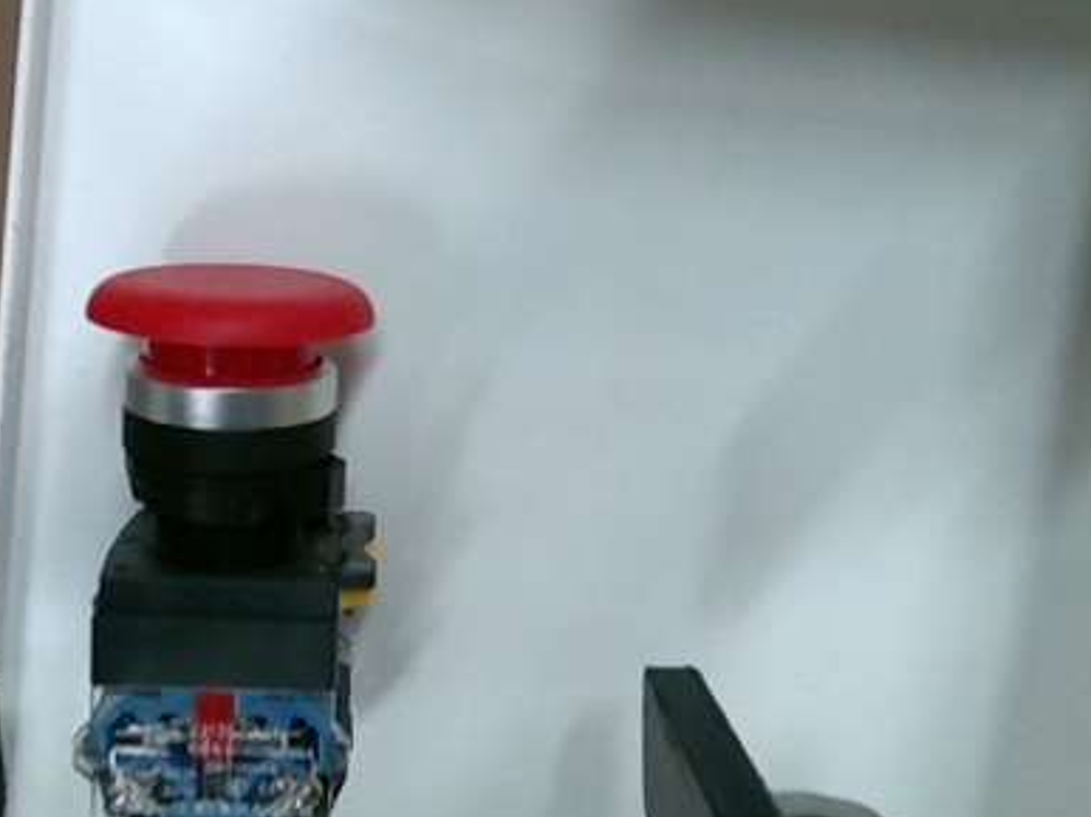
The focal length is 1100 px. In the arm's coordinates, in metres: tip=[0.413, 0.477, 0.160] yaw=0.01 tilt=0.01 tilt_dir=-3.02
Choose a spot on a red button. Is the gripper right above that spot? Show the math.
Red button: pixel (221, 323)
Going straight down, the gripper lands at: (321, 691)
Offset right in the image ≈ -0.010 m
Offset up in the image ≈ 0.058 m
Image right, in the arm's axes = (cos(yaw), sin(yaw)) = (cos(0.01), sin(0.01)) = (1.000, 0.010)
Image up, in the arm's axes = (-sin(yaw), cos(yaw)) = (-0.010, 1.000)
Move = offset right × image right + offset up × image up = -0.010 × (1.000, 0.010) + 0.058 × (-0.010, 1.000) = (-0.011, 0.058) m
Target = tip + move = (0.413, 0.477) + (-0.011, 0.058) = (0.402, 0.535) m
Length of the move = √((-0.011)² + 0.058²) = 0.059 m
Lined up (within 0.02 m)? 0.059 ≥ 0.02, so no
